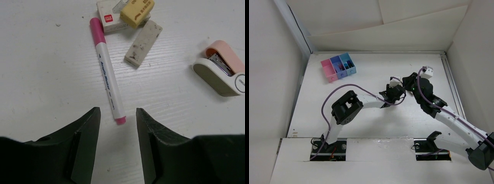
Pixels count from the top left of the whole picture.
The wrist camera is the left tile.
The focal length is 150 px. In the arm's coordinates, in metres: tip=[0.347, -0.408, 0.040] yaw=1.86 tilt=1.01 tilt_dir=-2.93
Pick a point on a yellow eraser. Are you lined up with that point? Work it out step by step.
Yellow eraser: pixel (137, 10)
Spot straight below the gripper: (116, 110)
Error right in the picture ≈ 0.020 m
Error up in the picture ≈ 0.102 m
Picture right, in the arm's axes = (cos(yaw), sin(yaw)) = (cos(1.86), sin(1.86)) = (-0.285, 0.958)
Picture up, in the arm's axes = (-sin(yaw), cos(yaw)) = (-0.958, -0.285)
Move = error right × picture right + error up × picture up = 0.020 × (-0.285, 0.958) + 0.102 × (-0.958, -0.285) = (-0.103, -0.010) m
New position = tip + move = (0.347, -0.408) + (-0.103, -0.010) = (0.244, -0.418) m
Length of the move = √((-0.103)² + (-0.010)²) = 0.103 m
Lined up (within 0.02 m)? 0.103 ≥ 0.02, so no
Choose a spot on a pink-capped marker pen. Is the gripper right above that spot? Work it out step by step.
Pink-capped marker pen: pixel (106, 73)
Spot straight below the gripper: (116, 110)
Error right in the picture ≈ -0.012 m
Error up in the picture ≈ 0.041 m
Picture right, in the arm's axes = (cos(yaw), sin(yaw)) = (cos(1.86), sin(1.86)) = (-0.285, 0.958)
Picture up, in the arm's axes = (-sin(yaw), cos(yaw)) = (-0.958, -0.285)
Move = error right × picture right + error up × picture up = -0.012 × (-0.285, 0.958) + 0.041 × (-0.958, -0.285) = (-0.036, -0.023) m
New position = tip + move = (0.347, -0.408) + (-0.036, -0.023) = (0.311, -0.431) m
Length of the move = √((-0.036)² + (-0.023)²) = 0.043 m
Lined up (within 0.02 m)? 0.043 ≥ 0.02, so no
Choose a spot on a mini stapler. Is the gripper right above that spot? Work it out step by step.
Mini stapler: pixel (220, 74)
Spot straight below the gripper: (116, 110)
Error right in the picture ≈ 0.111 m
Error up in the picture ≈ 0.038 m
Picture right, in the arm's axes = (cos(yaw), sin(yaw)) = (cos(1.86), sin(1.86)) = (-0.285, 0.958)
Picture up, in the arm's axes = (-sin(yaw), cos(yaw)) = (-0.958, -0.285)
Move = error right × picture right + error up × picture up = 0.111 × (-0.285, 0.958) + 0.038 × (-0.958, -0.285) = (-0.068, 0.096) m
New position = tip + move = (0.347, -0.408) + (-0.068, 0.096) = (0.279, -0.312) m
Length of the move = √((-0.068)² + 0.096²) = 0.118 m
Lined up (within 0.02 m)? 0.118 ≥ 0.02, so no
